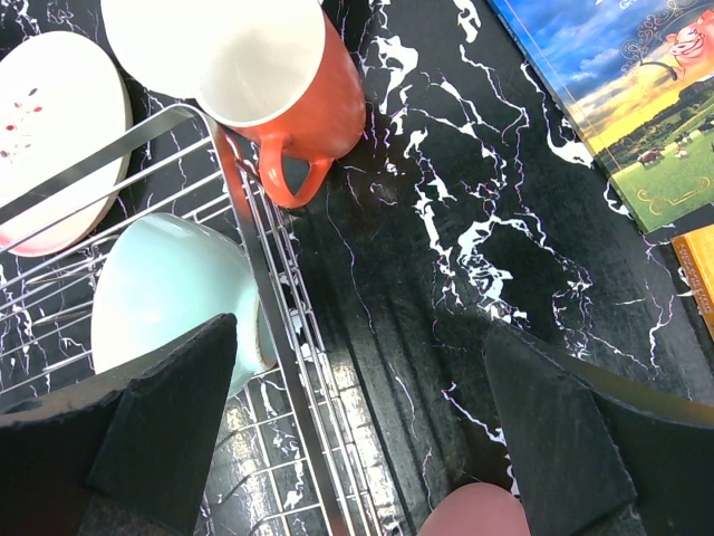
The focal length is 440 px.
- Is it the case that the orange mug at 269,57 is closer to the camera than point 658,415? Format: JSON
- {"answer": false}
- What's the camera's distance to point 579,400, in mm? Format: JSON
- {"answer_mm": 83}
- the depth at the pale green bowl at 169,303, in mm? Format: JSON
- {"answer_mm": 200}
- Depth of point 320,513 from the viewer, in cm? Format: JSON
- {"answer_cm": 30.5}
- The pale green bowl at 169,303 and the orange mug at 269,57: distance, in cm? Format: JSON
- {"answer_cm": 15.7}
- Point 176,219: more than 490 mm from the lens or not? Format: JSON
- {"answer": false}
